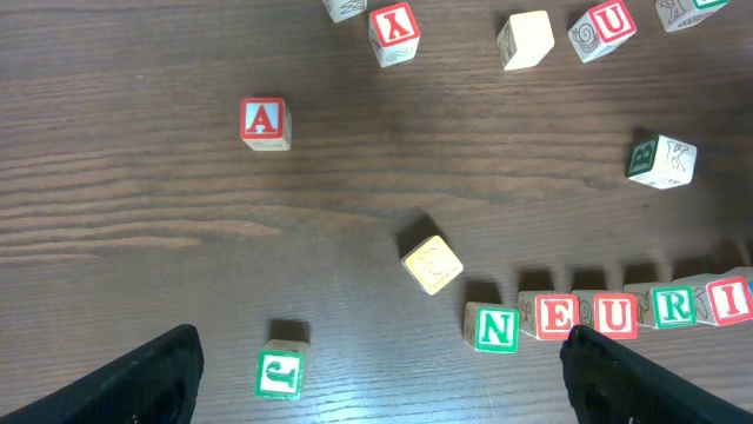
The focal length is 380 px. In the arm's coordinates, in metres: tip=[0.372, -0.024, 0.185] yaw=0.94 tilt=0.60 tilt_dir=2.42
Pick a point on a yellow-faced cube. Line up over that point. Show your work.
Yellow-faced cube: at (432, 264)
Spot straight below the gripper: (361, 295)
Offset right in the image: about 0.047 m
Offset up in the image: about 0.023 m
Image right, in the arm's axes = (cos(yaw), sin(yaw)) = (cos(0.94), sin(0.94)) = (0.590, 0.808)
Image up, in the arm's axes = (-sin(yaw), cos(yaw)) = (-0.808, 0.590)
Move = offset right * image right + offset up * image up = 0.047 * (0.590, 0.808) + 0.023 * (-0.808, 0.590) = (0.009, 0.052) m
Goal = tip + move = (0.372, -0.024) + (0.009, 0.052) = (0.381, 0.028) m
Length of the move = sqrt(0.009^2 + 0.052^2) = 0.053 m
Lined up before moving (within 0.02 m)? 0.053 >= 0.02, so no
